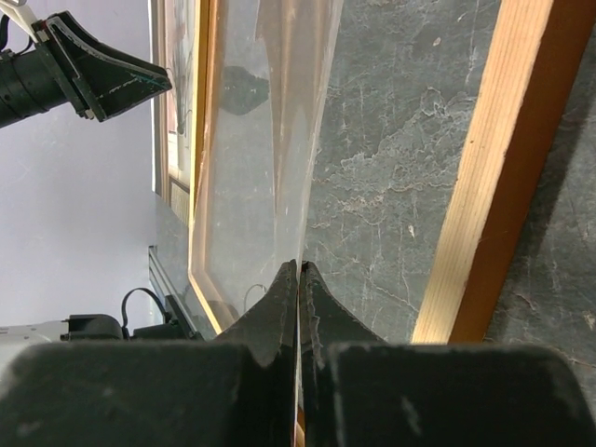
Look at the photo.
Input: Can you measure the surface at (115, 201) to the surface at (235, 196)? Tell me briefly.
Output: Close to 0.522 metres.
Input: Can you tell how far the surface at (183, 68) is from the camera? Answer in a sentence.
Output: I'd estimate 0.481 metres.
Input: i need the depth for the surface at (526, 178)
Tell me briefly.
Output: Roughly 0.119 metres.
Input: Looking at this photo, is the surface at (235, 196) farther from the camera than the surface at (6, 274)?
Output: Nope.
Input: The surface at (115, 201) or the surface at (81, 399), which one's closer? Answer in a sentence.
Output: The surface at (81, 399) sits closer.
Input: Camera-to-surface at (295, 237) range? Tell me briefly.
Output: 0.274 metres or so.
